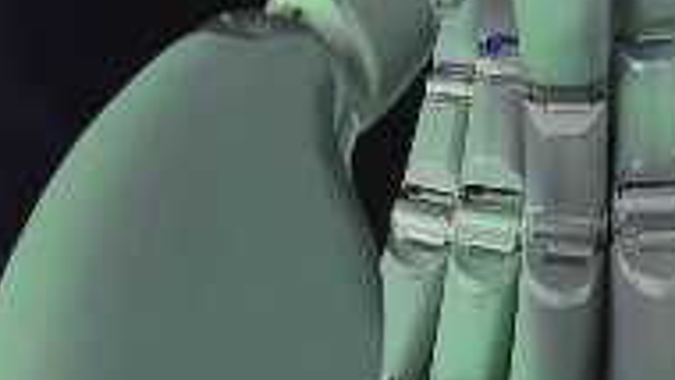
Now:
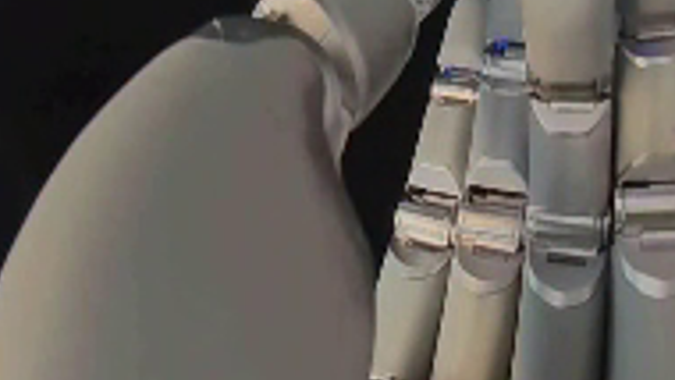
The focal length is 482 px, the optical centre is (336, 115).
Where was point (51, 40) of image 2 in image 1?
[90, 23]
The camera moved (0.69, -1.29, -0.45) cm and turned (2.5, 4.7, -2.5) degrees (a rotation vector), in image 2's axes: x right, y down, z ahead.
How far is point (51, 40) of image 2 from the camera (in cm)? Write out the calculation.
Match in image 1: (90, 23)
Lens distortion: too large to triangulate
Depth ≈ 78.4 cm
